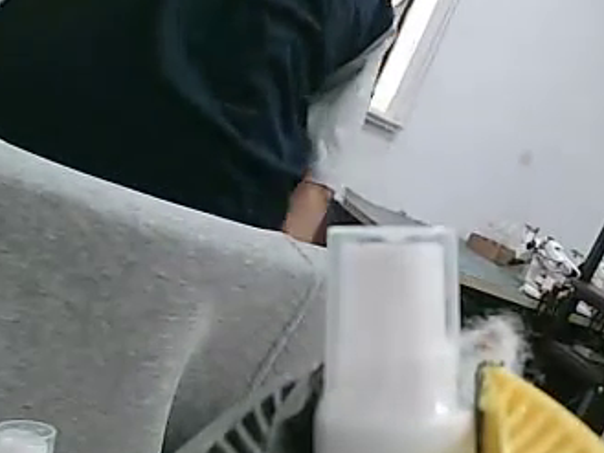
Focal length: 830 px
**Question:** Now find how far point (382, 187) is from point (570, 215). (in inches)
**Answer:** They're about 25.4 inches apart.

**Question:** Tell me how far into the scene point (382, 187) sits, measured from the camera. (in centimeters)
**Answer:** 206.8 centimeters or so.

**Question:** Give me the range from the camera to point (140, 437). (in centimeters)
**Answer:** Somewhere near 52.3 centimeters.

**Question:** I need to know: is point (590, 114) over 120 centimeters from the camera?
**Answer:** yes

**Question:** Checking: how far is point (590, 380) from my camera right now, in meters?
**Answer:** Maybe 1.574 meters.

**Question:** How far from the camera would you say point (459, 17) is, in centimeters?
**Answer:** About 200.1 centimeters.

